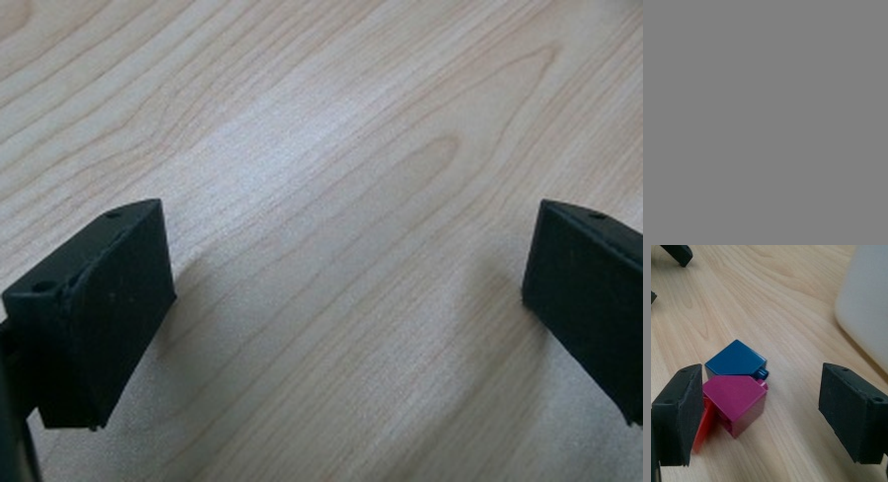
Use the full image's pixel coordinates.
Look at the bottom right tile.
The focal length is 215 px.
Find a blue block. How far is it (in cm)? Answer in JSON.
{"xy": [736, 360], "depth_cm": 14.4}
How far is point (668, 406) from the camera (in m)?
0.067
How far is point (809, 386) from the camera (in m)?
0.168
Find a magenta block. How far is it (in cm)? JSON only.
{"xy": [735, 404], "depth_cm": 12.5}
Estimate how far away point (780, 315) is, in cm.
21.6
